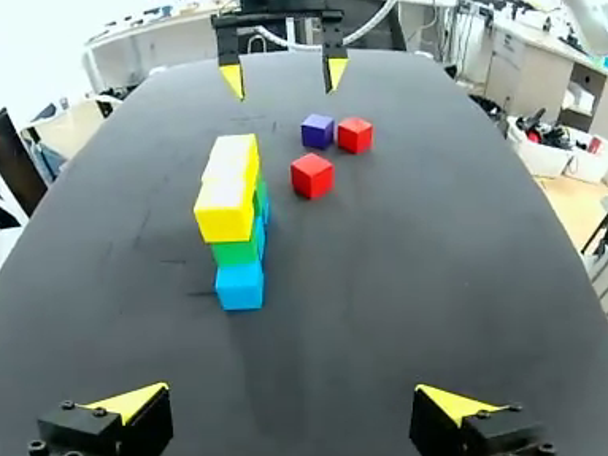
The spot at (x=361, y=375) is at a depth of 21 cm.
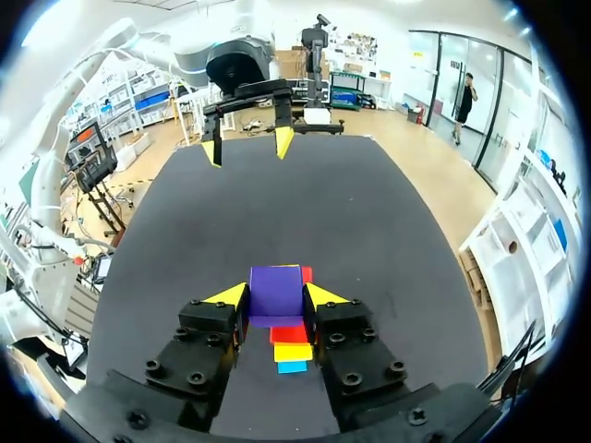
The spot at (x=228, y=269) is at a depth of 28 cm.
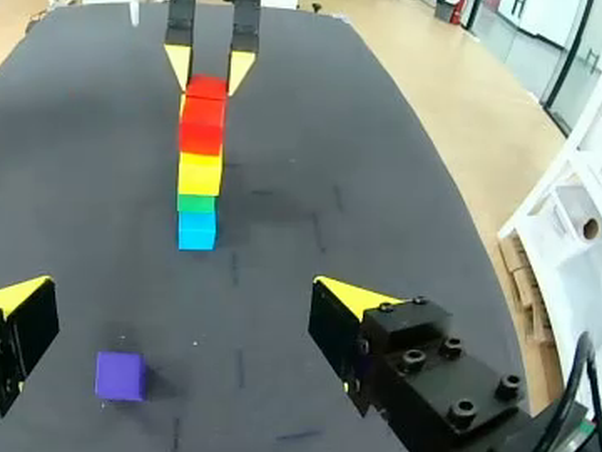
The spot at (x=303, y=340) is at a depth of 28 cm.
